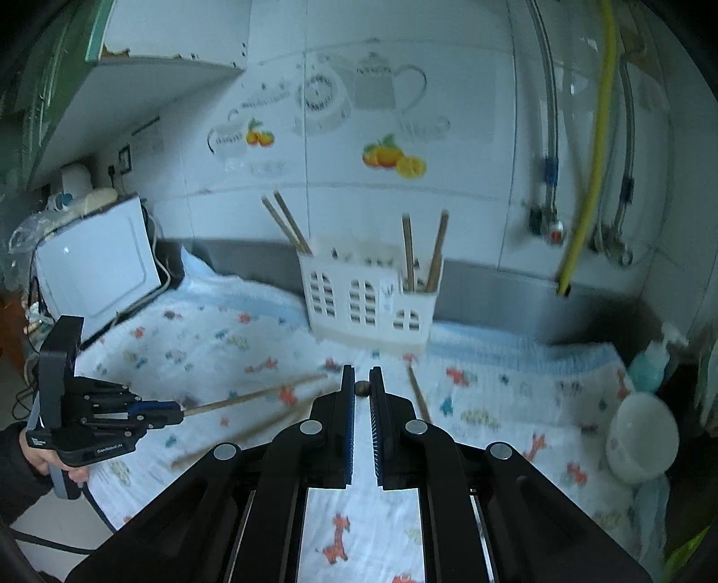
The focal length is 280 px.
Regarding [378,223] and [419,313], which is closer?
[419,313]

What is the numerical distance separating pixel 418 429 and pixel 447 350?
0.357 metres

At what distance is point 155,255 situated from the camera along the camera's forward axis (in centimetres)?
61.7

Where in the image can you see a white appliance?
(99, 268)

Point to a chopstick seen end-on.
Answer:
(362, 388)

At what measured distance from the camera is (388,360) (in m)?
0.393

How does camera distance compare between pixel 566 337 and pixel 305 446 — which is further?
pixel 566 337

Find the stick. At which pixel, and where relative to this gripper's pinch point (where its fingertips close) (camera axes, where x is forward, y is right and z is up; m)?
(256, 395), offset (0.204, -0.135, -0.083)

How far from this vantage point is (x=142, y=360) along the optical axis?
37.0cm

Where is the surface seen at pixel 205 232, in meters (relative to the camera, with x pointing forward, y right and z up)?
(0.559, -0.355, 0.169)

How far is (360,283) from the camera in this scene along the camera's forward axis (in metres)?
0.356

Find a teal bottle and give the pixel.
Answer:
[651,363]

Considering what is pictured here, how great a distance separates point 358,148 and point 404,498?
1.522 ft

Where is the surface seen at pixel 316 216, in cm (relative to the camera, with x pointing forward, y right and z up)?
(46.3, -7.3, 15.4)

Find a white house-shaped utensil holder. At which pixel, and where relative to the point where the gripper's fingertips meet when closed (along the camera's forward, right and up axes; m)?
(368, 300), offset (0.239, 0.013, 0.043)

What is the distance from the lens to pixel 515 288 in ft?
1.279

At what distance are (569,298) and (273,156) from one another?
0.567 m

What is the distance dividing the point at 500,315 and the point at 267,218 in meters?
0.458

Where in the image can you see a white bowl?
(644, 444)

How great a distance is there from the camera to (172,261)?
24.61 inches

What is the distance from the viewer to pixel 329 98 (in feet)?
1.138

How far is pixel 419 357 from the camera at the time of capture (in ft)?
1.303

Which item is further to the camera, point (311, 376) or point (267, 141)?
point (267, 141)
